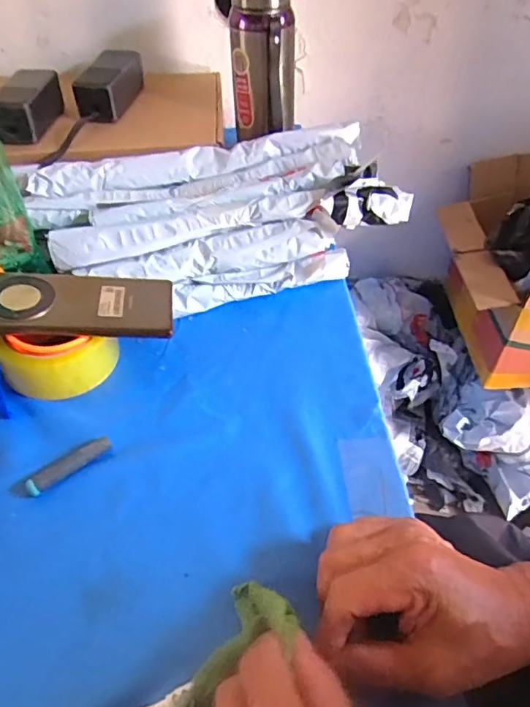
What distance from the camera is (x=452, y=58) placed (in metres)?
0.807

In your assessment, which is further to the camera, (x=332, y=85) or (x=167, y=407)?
(x=332, y=85)

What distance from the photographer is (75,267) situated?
0.519 meters

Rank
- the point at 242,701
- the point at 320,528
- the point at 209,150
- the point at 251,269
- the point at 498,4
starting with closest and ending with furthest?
the point at 242,701
the point at 320,528
the point at 251,269
the point at 209,150
the point at 498,4

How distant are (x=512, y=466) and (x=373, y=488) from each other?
2.327 ft

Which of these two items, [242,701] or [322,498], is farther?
[322,498]

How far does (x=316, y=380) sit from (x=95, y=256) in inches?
9.67

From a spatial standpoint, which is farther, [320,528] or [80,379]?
[80,379]

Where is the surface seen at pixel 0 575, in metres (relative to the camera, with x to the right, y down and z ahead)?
(-0.179, 0.150, 0.363)

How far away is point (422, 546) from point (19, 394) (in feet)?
1.166

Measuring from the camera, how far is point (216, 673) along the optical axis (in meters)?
0.288

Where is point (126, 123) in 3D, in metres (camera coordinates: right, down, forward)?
(-0.184, -0.307, 0.706)

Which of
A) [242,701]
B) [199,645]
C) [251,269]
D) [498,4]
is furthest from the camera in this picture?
[498,4]

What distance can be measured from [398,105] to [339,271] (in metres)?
0.448

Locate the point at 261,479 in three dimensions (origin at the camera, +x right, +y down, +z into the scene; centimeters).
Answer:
(-0.3, 9.7, 41.3)

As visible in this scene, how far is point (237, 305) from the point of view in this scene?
54.9cm

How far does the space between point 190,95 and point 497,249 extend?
516 millimetres

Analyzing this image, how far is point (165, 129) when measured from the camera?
0.710 m

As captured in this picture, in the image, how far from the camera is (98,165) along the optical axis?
1.890 ft

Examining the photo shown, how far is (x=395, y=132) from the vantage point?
90.0cm

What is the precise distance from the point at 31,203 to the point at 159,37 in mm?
404

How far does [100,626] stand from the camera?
339mm

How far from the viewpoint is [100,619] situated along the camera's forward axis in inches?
13.45
